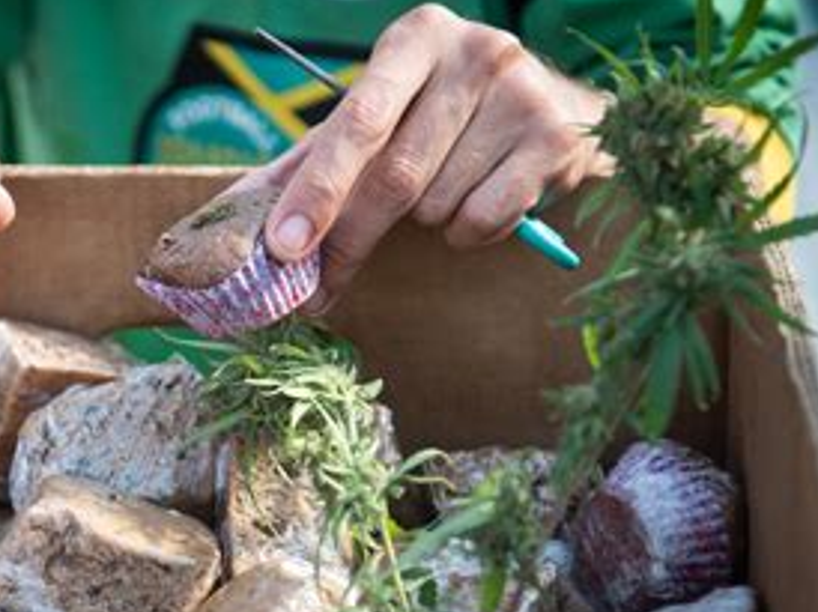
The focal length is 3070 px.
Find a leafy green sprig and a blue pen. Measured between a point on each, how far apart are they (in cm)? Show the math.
Leafy green sprig: pixel (359, 497), depth ≈ 99.9 cm
Blue pen: pixel (523, 228), depth ≈ 110.7 cm
Difference across the image ≈ 11.4 cm
Depth difference = 110.7 - 99.9 = 10.8 cm
Total distance = √(difference across the image² + depth difference²) = √(11.4² + 10.8²) = 15.7 cm
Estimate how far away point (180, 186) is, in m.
1.167
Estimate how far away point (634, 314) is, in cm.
85.6
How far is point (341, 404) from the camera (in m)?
1.049
